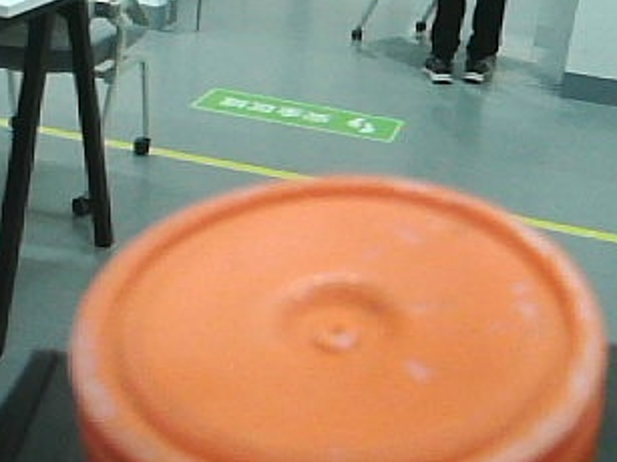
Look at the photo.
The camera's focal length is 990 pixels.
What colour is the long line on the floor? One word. Yellow
How far away does the spot at pixel (x=314, y=113) sit from the point where this was shot in m? Close to 3.67 m.
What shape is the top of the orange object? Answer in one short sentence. The top of the orange object is round.
Is it the spot at pixel (x=236, y=137) or the spot at (x=340, y=396) that's farther from the camera? The spot at pixel (x=236, y=137) lies farther out.
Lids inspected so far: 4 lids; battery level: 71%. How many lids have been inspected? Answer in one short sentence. 4 lids have been inspected so far.
Straight-line distance, the spot at pixel (x=236, y=139) to the spot at (x=340, y=396) in m? Looks like 3.30 m.
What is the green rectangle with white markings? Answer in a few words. A sign on the floor
